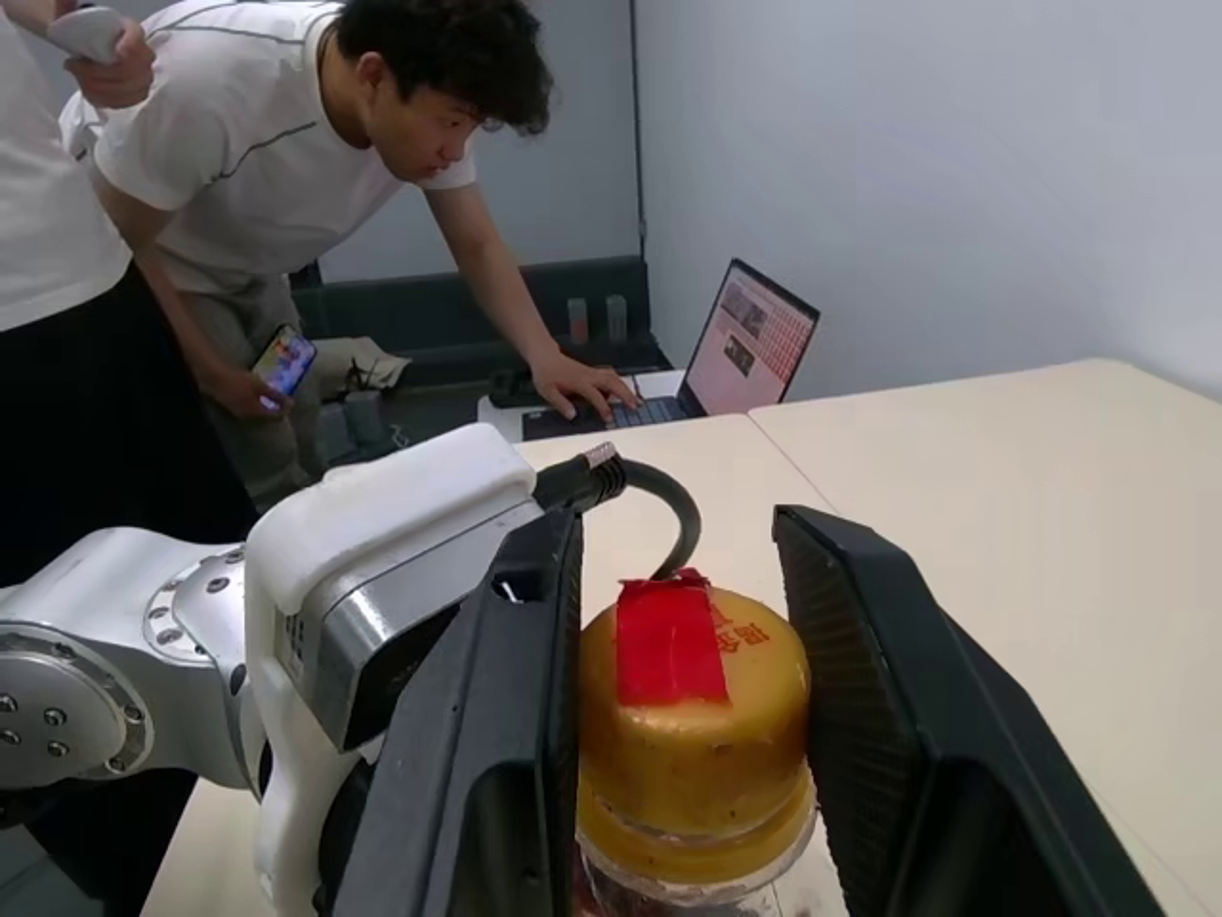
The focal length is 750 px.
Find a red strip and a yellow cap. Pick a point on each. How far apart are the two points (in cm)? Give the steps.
Red strip: at (669, 658), depth: about 8.3 cm
Yellow cap: at (676, 774), depth: about 7.7 cm
Offset across the image: about 1.0 cm
Depth offset = 8.3 - 7.7 = 0.6 cm
Straight-line distance = sqrt(offset across the image^2 + depth offset^2) = sqrt(1.0^2 + 0.6^2) = 1.2 cm
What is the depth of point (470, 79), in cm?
78.4
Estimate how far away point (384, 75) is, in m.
0.814
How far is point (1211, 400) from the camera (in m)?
0.671
